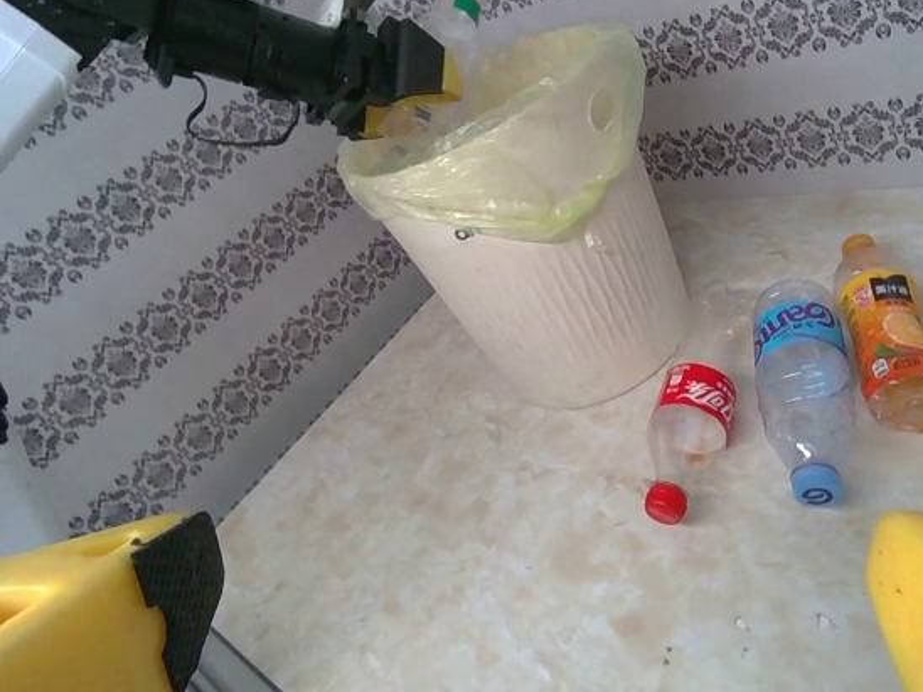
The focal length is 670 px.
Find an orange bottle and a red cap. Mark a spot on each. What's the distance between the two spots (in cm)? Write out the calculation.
Orange bottle: at (912, 388), depth ≈ 45.6 cm
Red cap: at (664, 502), depth ≈ 48.2 cm
Gap in the image plane ≈ 18.8 cm
Depth gap = 48.2 - 45.6 = 2.6 cm
Total distance = sqrt(gap in the image plane^2 + depth gap^2) = sqrt(18.8^2 + 2.6^2) = 19.0 cm
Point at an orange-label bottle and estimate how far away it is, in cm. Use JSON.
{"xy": [896, 347], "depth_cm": 47.0}
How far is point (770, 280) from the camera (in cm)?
68.6
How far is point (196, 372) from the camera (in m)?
0.82
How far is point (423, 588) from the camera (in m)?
0.57
